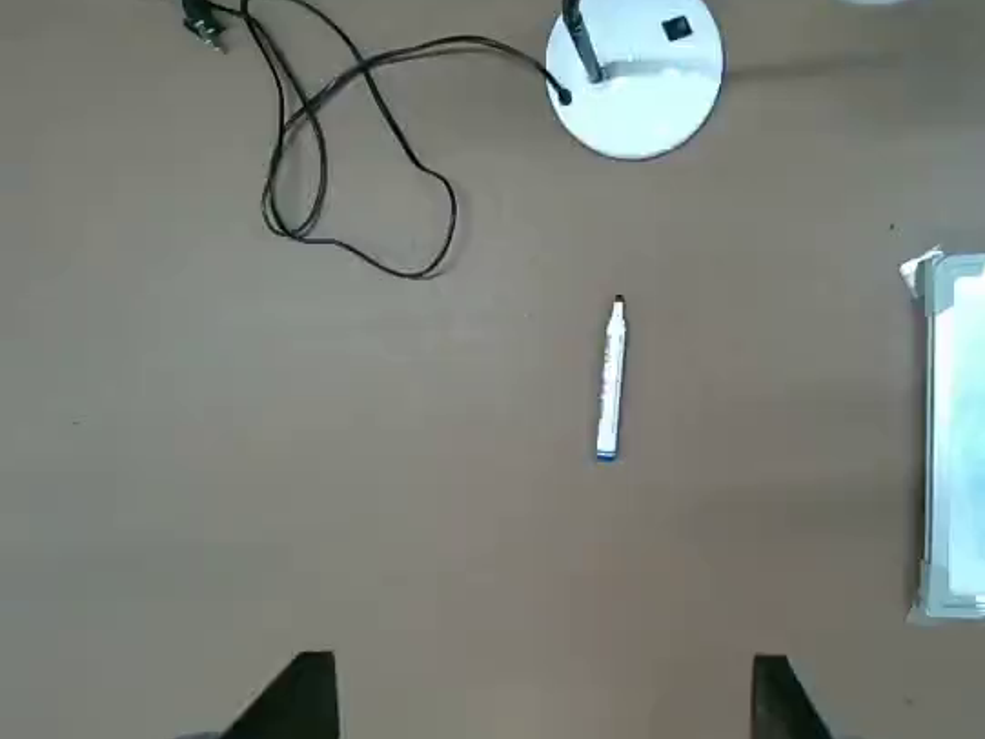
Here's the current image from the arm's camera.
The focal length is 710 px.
The gap from the gripper tips to the marker at <609, 383> is around 17.2 in.
